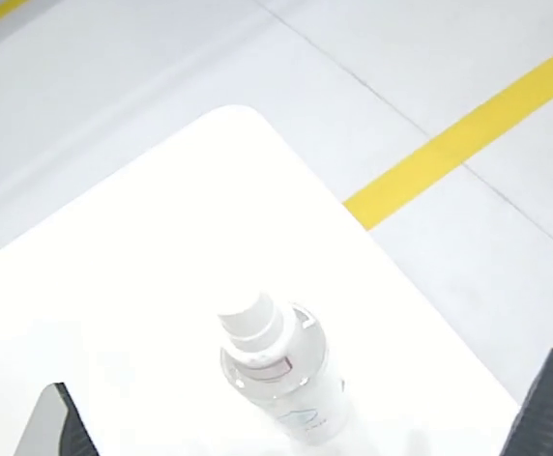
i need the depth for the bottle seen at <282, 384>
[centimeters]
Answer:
16.4 cm
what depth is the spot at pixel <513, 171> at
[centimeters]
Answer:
104.4 cm
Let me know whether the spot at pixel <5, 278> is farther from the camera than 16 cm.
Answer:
yes
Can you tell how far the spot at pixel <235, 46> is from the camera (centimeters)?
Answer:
156.4 cm
